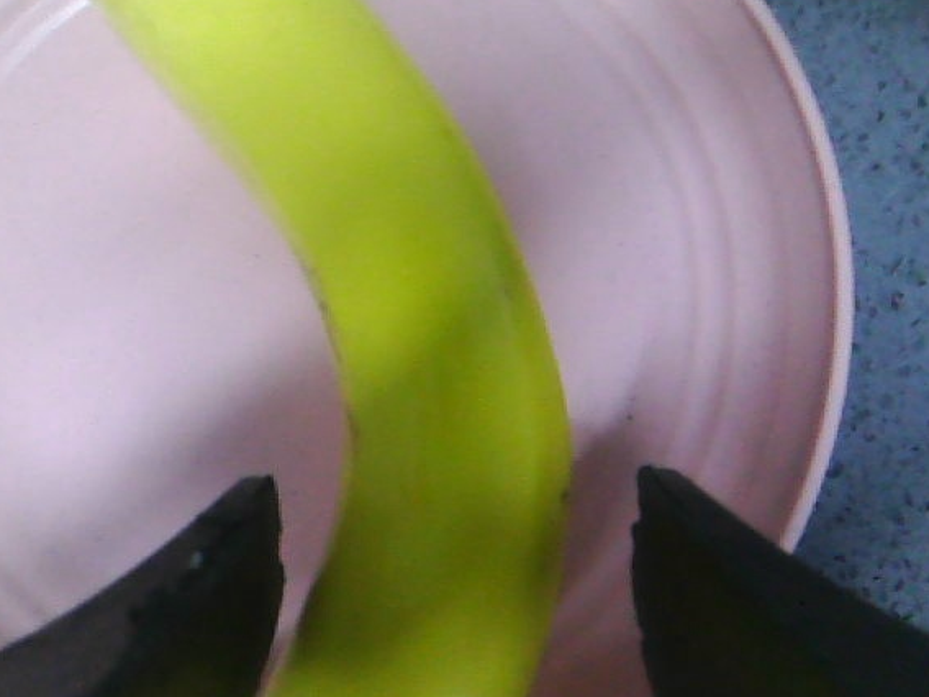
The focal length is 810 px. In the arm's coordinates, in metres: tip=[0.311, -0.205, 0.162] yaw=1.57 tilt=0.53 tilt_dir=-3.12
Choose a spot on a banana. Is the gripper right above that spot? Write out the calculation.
Banana: pixel (421, 635)
Spot straight below the gripper: (450, 569)
Error right in the picture ~ -0.004 m
Error up in the picture ~ -0.008 m
Picture right, in the arm's axes = (cos(yaw), sin(yaw)) = (cos(1.57), sin(1.57)) = (0.001, 1.000)
Picture up, in the arm's axes = (-sin(yaw), cos(yaw)) = (-1.000, 0.001)
Move = error right * picture right + error up * picture up = -0.004 * (0.001, 1.000) + (-0.008) * (-1.000, 0.001) = (0.008, -0.004) m
Goal = tip + move = (0.311, -0.205) + (0.008, -0.004) = (0.319, -0.209) m
Length of the move = sqrt(0.008**2 + (-0.004)**2) = 0.009 m
Lined up (within 0.02 m)? 0.009 < 0.02, so yes
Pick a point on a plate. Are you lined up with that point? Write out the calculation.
Plate: pixel (130, 351)
Spot straight below the gripper: (450, 569)
Error right in the picture ~ -0.062 m
Error up in the picture ~ 0.036 m
Picture right, in the arm's axes = (cos(yaw), sin(yaw)) = (cos(1.57), sin(1.57)) = (0.001, 1.000)
Picture up, in the arm's axes = (-sin(yaw), cos(yaw)) = (-1.000, 0.001)
Move = error right * picture right + error up * picture up = -0.062 * (0.001, 1.000) + 0.036 * (-1.000, 0.001) = (-0.036, -0.062) m
Goal = tip + move = (0.311, -0.205) + (-0.036, -0.062) = (0.275, -0.267) m
Length of the move = sqrt((-0.036)**2 + (-0.062)**2) = 0.072 m
Lined up (within 0.02 m)? 0.072 >= 0.02, so no
